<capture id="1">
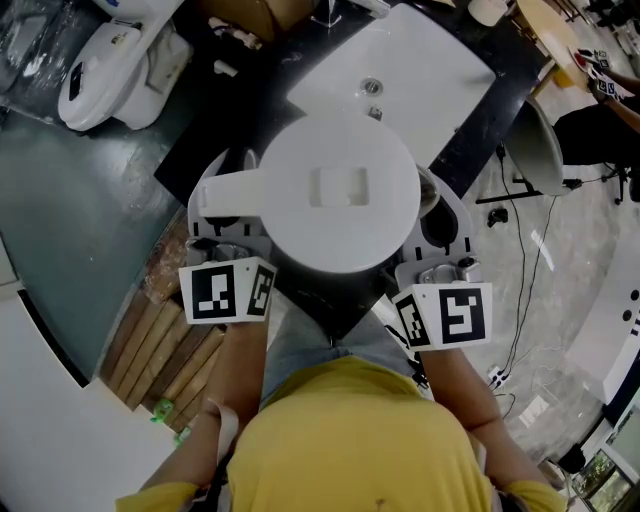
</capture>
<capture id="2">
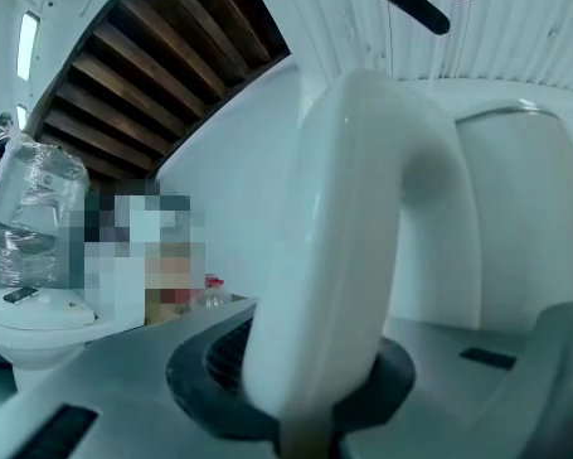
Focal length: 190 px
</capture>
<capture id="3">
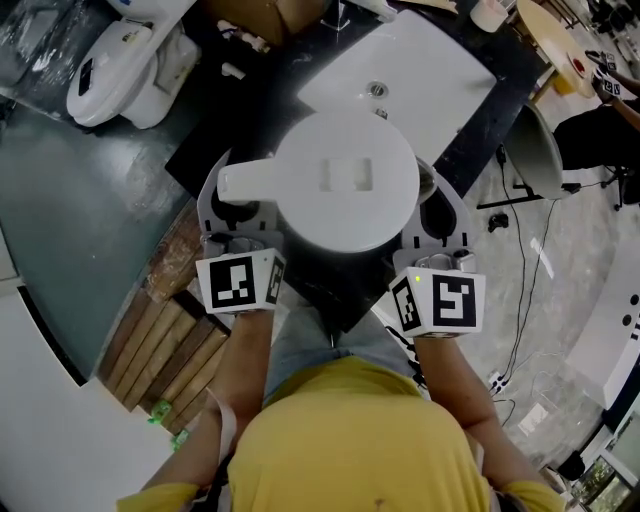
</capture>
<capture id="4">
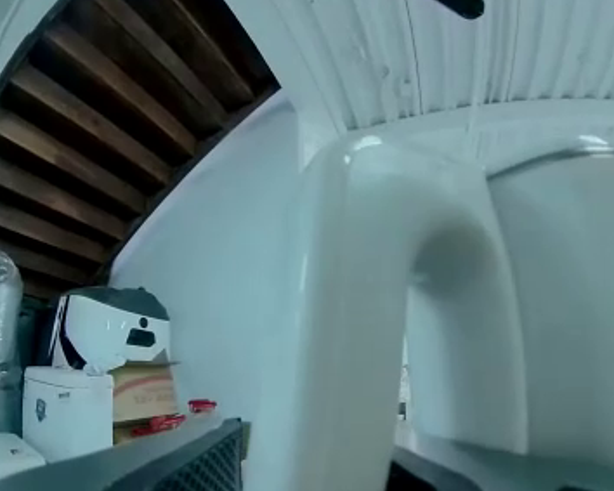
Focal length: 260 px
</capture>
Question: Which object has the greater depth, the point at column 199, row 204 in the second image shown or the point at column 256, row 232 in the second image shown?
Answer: Comparing the point at column 256, row 232 in the second image shown and the point at column 199, row 204 in the second image shown, the more distant object is the point at column 199, row 204 in the second image shown.

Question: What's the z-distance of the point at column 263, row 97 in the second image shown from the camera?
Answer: Seen from the camera, the point at column 263, row 97 in the second image shown lies at a depth of 147 centimetres.

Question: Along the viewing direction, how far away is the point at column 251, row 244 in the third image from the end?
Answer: The point at column 251, row 244 in the third image from the end is at a depth of 127 centimetres.

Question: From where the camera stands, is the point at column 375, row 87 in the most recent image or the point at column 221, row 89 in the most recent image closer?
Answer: Between the point at column 375, row 87 in the most recent image and the point at column 221, row 89 in the most recent image, the one closer to the camera is the point at column 221, row 89 in the most recent image.

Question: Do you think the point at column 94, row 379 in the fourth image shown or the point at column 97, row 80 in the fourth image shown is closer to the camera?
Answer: Measured from the camera, the closer of the point at column 94, row 379 in the fourth image shown and the point at column 97, row 80 in the fourth image shown is the point at column 94, row 379 in the fourth image shown.

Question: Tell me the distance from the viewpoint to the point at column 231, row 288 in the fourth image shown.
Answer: In camera coordinates, the point at column 231, row 288 in the fourth image shown has a depth of 135 centimetres.

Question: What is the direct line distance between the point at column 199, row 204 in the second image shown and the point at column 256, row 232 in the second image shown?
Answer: Taking depth into account, the point at column 199, row 204 in the second image shown and the point at column 256, row 232 in the second image shown are 64 centimetres apart.

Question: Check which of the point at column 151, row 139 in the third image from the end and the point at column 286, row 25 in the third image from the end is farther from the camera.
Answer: Looking at the point at column 151, row 139 in the third image from the end and the point at column 286, row 25 in the third image from the end, the one further back is the point at column 151, row 139 in the third image from the end.

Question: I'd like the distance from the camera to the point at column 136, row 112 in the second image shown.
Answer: The estimated depth of the point at column 136, row 112 in the second image shown from the camera is 125 centimetres.

